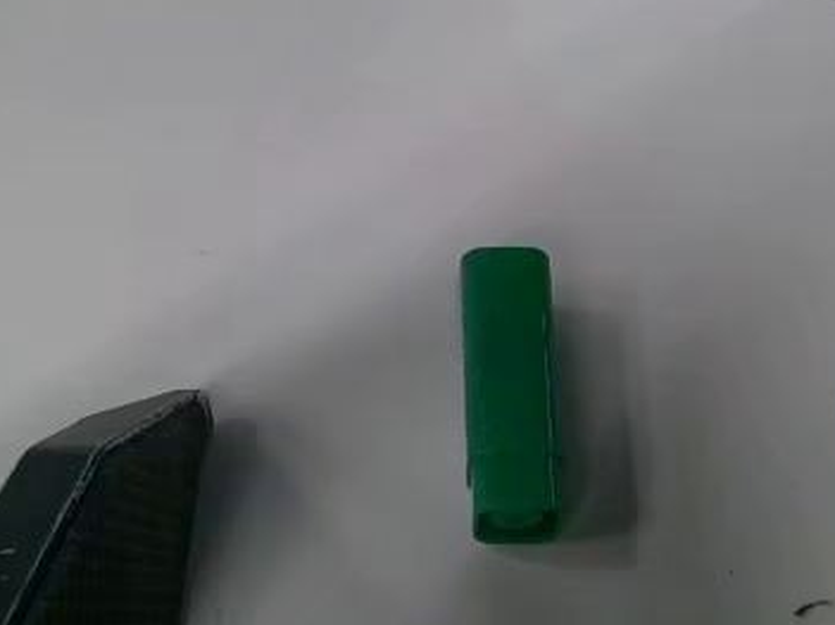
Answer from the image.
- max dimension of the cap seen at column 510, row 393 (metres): 0.03
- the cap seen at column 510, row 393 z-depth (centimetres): 10
